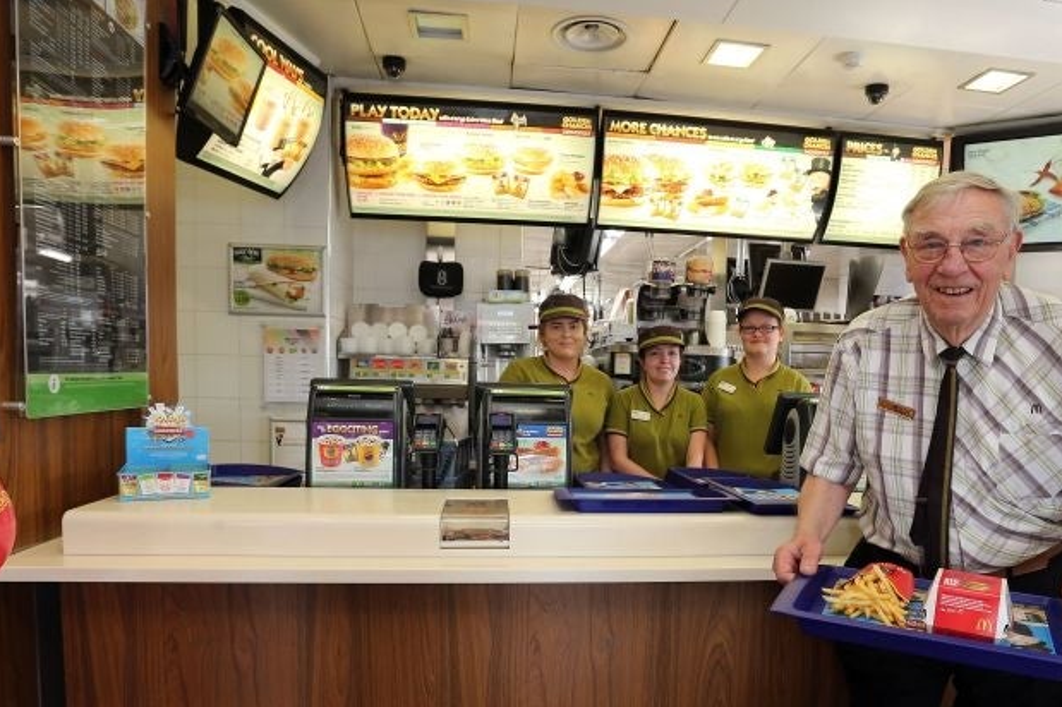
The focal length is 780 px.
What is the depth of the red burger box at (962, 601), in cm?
145.1
